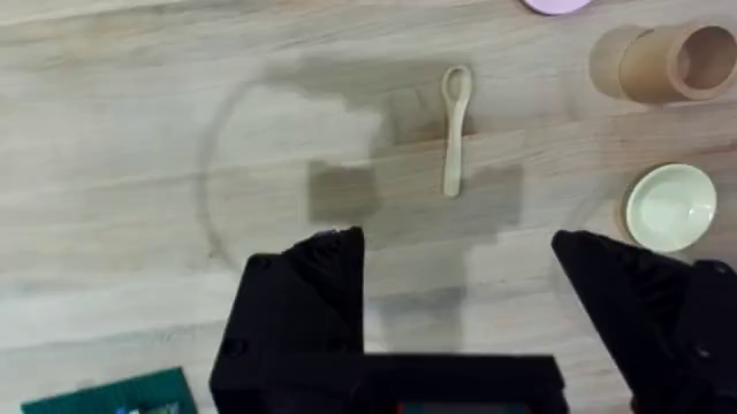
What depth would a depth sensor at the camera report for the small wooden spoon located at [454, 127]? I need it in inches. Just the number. 14.3
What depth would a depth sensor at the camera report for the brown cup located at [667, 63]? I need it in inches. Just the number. 11.9
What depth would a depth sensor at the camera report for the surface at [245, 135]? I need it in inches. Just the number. 14.2
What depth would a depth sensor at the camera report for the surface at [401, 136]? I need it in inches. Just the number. 14.3
